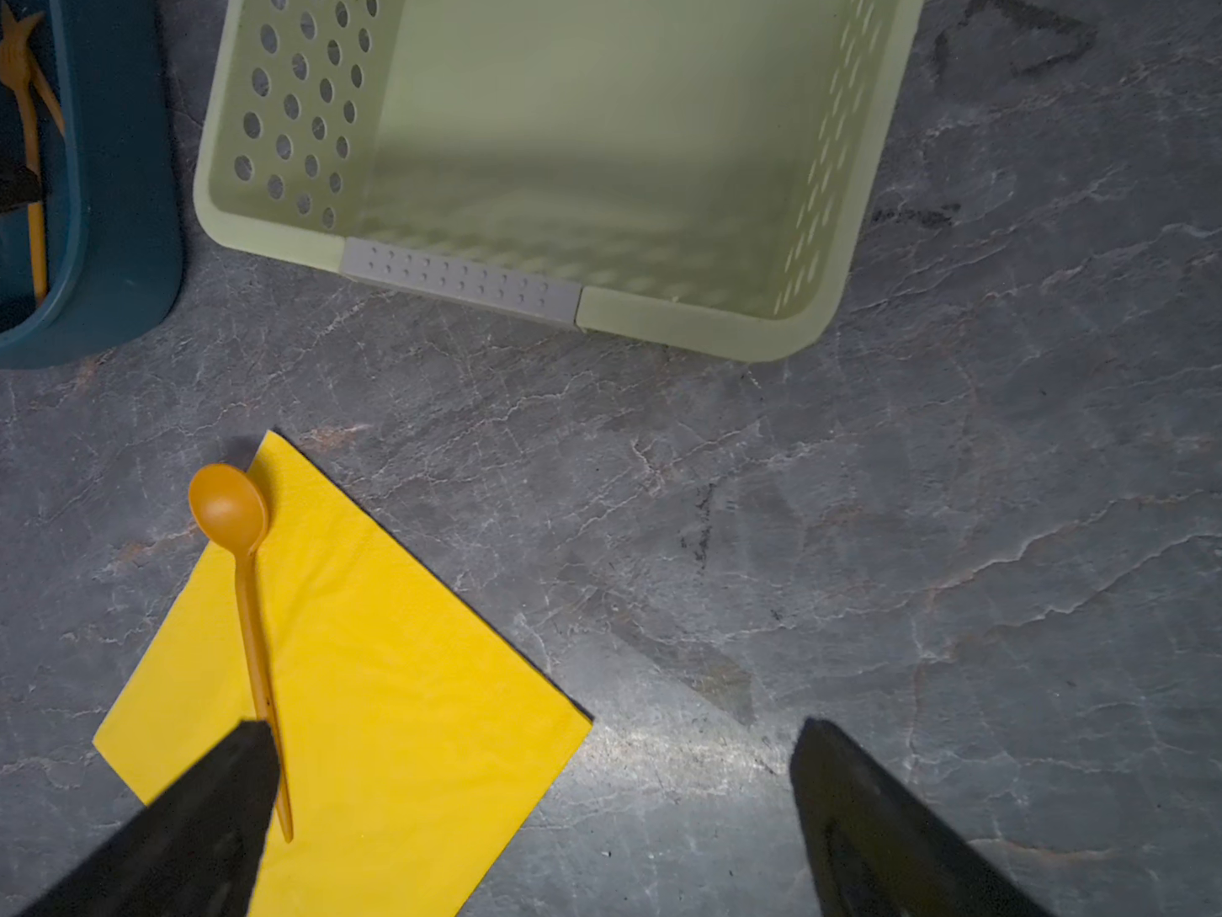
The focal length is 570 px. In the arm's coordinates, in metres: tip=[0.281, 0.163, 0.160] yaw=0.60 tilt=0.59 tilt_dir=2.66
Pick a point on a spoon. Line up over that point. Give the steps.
Spoon: pixel (224, 498)
Spot straight below the gripper: (632, 574)
Gap right in the picture ~ -0.194 m
Gap up in the picture ~ 0.027 m
Picture right, in the arm's axes = (cos(yaw), sin(yaw)) = (cos(0.60), sin(0.60)) = (0.825, 0.565)
Picture up, in the arm's axes = (-sin(yaw), cos(yaw)) = (-0.565, 0.825)
Move = gap right * picture right + gap up * picture up = -0.194 * (0.825, 0.565) + 0.027 * (-0.565, 0.825) = (-0.175, -0.087) m
Goal = tip + move = (0.281, 0.163) + (-0.175, -0.087) = (0.106, 0.076) m
Length of the move = sqrt((-0.175)**2 + (-0.087)**2) = 0.195 m
Lined up before moving (within 0.02 m)? 0.195 >= 0.02, so no
